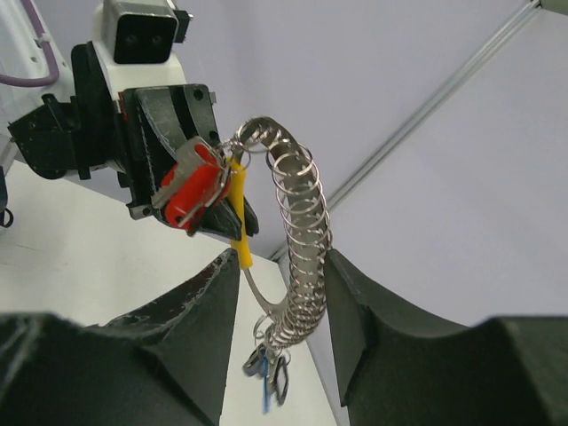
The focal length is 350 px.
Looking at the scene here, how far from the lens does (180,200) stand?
22.2 centimetres

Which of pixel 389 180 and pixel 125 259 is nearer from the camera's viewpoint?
pixel 125 259

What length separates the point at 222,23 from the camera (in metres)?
0.658

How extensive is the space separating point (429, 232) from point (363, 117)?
1.108 feet

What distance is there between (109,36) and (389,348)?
26.6 centimetres

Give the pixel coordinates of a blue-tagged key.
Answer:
[266,391]

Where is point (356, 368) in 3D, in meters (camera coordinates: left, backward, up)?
(-0.018, -0.086, -0.038)

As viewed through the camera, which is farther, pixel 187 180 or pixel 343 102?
pixel 343 102

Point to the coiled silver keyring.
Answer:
(306, 230)

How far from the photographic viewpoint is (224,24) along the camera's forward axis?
659mm

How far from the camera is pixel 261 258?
102.9 cm

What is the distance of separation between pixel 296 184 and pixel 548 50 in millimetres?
907

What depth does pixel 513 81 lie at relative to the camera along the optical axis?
0.785 metres

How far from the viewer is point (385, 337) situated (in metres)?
0.063

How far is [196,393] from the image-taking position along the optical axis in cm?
7.8

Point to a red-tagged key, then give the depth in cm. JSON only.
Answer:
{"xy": [191, 191], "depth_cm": 21.9}

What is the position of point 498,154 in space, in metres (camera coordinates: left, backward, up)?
(-0.464, -0.746, 0.132)

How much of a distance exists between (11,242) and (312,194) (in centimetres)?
58.1

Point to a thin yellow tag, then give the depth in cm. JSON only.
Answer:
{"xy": [237, 191], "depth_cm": 21.7}

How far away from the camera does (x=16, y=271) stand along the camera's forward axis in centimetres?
50.5

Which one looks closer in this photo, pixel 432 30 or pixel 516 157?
pixel 516 157
